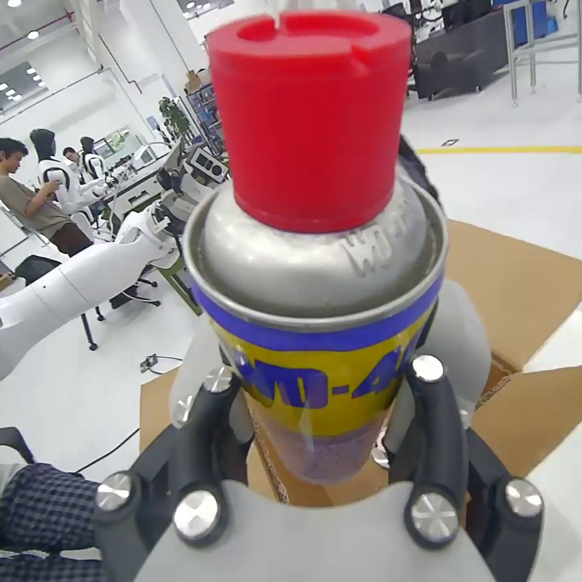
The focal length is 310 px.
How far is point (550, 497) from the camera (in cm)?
31.6
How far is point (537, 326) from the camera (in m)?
0.269
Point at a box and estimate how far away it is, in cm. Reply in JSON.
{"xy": [524, 290], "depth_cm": 29.3}
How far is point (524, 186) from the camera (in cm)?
189.6
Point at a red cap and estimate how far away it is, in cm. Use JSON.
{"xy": [311, 93], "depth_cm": 4.6}
